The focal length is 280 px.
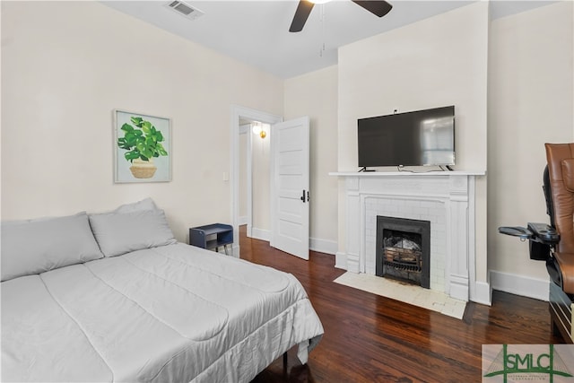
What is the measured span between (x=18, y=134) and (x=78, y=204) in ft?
2.26

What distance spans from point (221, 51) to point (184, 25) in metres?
0.68

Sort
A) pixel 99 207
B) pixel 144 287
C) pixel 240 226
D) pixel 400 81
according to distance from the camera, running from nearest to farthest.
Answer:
pixel 144 287 < pixel 99 207 < pixel 400 81 < pixel 240 226

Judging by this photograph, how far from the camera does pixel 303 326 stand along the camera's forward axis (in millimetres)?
1704

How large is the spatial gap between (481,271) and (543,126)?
1.55m

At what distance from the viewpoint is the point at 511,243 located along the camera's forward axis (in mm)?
2910

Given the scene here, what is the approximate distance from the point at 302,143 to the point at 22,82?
304 cm

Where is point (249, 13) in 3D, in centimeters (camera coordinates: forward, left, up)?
(281, 38, 181)

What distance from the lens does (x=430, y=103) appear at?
9.80 feet

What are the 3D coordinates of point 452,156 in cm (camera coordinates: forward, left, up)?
(275, -164, 35)

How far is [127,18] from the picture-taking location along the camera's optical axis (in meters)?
2.84

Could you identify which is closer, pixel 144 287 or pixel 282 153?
pixel 144 287

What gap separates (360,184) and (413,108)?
1.04 meters

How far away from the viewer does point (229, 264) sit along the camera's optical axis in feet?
6.63

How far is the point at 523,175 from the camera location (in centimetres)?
282

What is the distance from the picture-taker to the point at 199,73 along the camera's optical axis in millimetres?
3494

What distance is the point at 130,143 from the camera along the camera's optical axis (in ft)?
9.36

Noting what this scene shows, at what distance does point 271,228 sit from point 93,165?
2.90 meters

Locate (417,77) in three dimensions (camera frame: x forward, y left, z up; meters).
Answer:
(3.07, -1.45, 1.27)

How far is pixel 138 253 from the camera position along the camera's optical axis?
2.32 metres

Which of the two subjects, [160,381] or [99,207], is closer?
[160,381]

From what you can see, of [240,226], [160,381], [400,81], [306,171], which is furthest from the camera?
[240,226]

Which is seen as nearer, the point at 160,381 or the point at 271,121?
the point at 160,381
